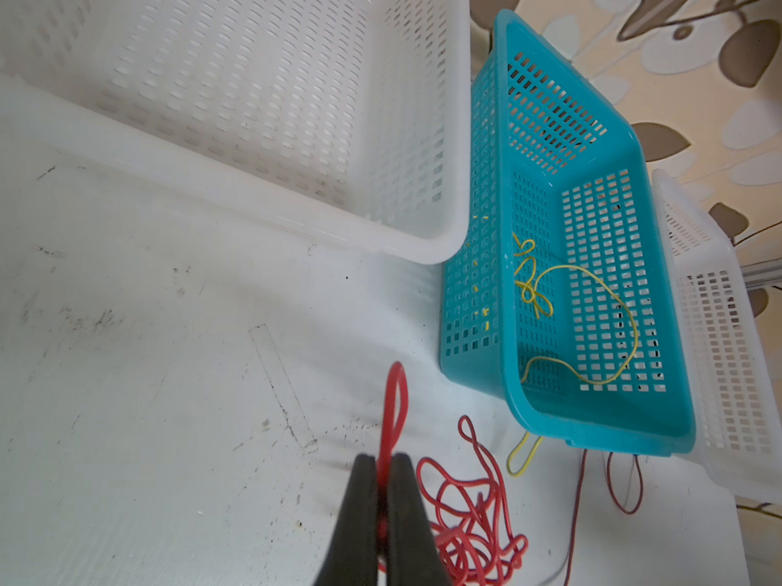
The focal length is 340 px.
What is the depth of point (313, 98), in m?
0.300
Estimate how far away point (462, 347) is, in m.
0.269
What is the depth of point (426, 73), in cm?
27.4
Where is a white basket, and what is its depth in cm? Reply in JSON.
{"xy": [741, 449], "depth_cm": 45.4}
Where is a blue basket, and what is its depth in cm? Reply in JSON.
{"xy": [562, 188], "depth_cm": 47.4}
